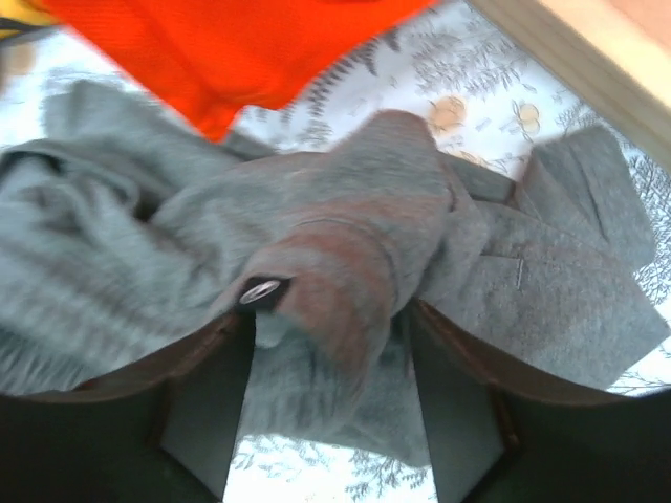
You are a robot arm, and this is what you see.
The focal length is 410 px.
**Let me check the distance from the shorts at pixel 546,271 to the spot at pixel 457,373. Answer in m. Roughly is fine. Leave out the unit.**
0.13

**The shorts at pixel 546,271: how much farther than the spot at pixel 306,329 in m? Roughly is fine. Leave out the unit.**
0.06

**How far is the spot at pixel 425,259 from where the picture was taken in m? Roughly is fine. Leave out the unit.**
0.17

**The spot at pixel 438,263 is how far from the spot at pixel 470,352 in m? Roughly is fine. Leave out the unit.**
0.10

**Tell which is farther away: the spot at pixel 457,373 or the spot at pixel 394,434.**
spot at pixel 394,434

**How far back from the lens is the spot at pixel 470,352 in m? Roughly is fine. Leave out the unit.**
0.09

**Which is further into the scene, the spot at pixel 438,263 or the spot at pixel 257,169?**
spot at pixel 257,169

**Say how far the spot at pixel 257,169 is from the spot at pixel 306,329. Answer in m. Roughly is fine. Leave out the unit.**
0.12

